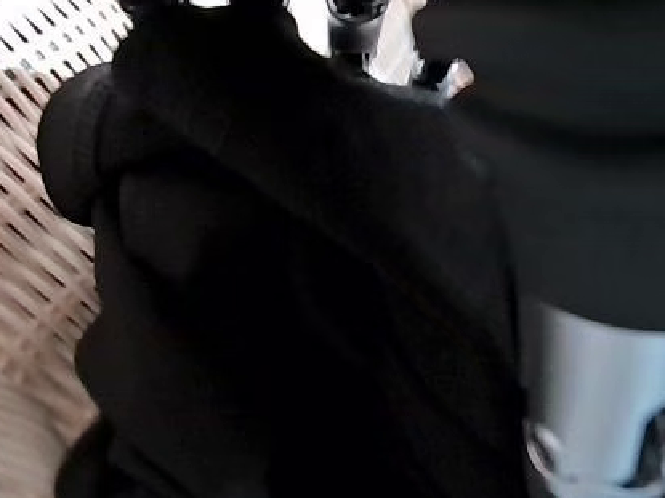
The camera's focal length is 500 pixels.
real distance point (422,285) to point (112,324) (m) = 0.064
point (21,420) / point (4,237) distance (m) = 0.068
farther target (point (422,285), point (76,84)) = point (76,84)
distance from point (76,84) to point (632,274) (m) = 0.115
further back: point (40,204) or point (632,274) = point (40,204)
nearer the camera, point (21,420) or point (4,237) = point (21,420)
